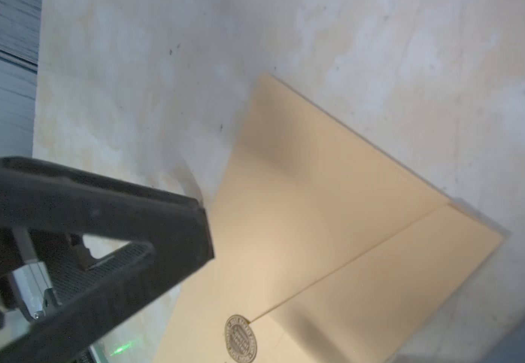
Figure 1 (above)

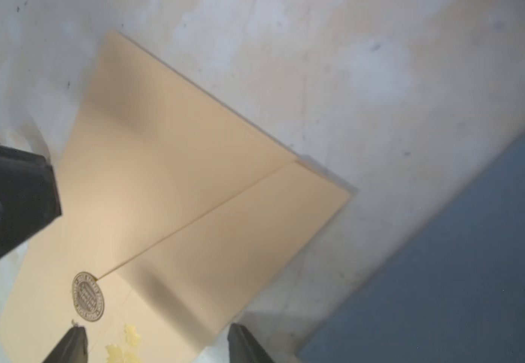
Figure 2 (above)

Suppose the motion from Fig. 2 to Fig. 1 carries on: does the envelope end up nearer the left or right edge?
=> right
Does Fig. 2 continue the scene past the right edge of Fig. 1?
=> yes
